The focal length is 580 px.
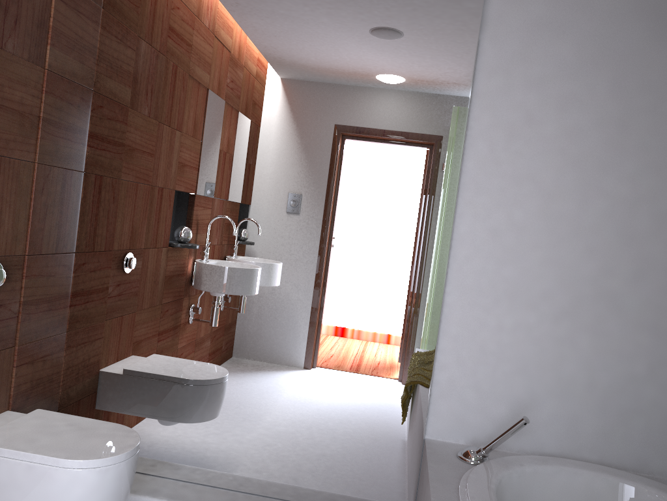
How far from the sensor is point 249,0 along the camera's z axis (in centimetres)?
216

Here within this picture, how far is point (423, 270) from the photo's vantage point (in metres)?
2.11

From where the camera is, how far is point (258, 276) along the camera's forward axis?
219 centimetres

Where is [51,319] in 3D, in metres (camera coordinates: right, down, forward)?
(-1.06, 0.26, 2.18)

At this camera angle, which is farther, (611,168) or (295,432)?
(295,432)

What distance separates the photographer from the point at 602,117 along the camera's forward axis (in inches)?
80.4

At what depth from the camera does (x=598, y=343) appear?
81.2 inches

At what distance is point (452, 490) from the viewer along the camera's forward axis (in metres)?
1.72

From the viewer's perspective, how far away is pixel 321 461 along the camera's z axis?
2.18 m

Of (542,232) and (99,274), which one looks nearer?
(542,232)

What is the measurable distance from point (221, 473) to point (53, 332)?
836 millimetres

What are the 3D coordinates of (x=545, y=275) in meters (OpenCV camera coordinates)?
(0.76, 0.09, 2.08)

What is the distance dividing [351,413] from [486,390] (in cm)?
51

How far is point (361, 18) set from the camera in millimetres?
2115

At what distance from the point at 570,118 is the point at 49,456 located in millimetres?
2001

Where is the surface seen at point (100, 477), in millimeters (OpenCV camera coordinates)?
(-673, 656, 1670)

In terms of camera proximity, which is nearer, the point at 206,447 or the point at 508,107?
the point at 508,107

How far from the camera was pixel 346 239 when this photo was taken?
214 centimetres

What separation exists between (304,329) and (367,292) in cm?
27

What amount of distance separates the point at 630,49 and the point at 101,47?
1.96m

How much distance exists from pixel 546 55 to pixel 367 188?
792 mm
